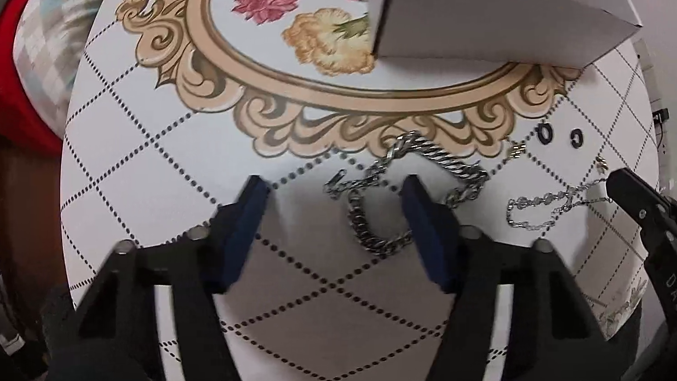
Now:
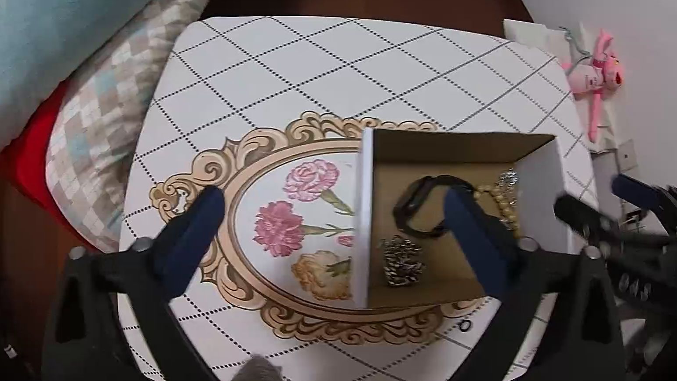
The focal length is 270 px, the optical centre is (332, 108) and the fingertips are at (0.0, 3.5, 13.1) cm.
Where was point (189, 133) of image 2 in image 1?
out of view
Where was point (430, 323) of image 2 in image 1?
[500, 121]
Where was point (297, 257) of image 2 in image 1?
[291, 19]
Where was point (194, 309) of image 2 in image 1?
[142, 135]
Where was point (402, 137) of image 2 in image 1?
out of view
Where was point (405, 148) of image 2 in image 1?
out of view
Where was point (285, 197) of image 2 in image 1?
out of view
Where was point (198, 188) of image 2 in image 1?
out of view
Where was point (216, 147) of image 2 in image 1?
out of view
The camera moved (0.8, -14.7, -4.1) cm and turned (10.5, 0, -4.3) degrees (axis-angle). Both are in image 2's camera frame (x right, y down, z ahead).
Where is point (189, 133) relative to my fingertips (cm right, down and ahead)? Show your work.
Match in image 1: out of view, so can't triangulate
Depth by eye ≈ 24.4 cm
Right of the camera ≈ -14.3 cm
Down from the camera ≈ 2.5 cm
From the fingertips = (right, down, depth) - fingertips = (-14.3, 2.5, 24.4) - (0.0, 3.5, 13.1) = (-14.3, -1.0, 11.3) cm
Between the fingers? no
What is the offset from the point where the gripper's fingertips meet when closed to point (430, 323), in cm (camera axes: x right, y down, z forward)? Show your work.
Match in image 1: (500, 121)
Lens distortion: too large to triangulate
Depth by eye ≈ 16.7 cm
Right of the camera ≈ 8.5 cm
Down from the camera ≈ 18.6 cm
From the fingertips = (right, down, depth) - fingertips = (8.5, 18.6, 16.7) - (0.0, 3.5, 13.1) = (8.5, 15.1, 3.6) cm
Between the fingers? no
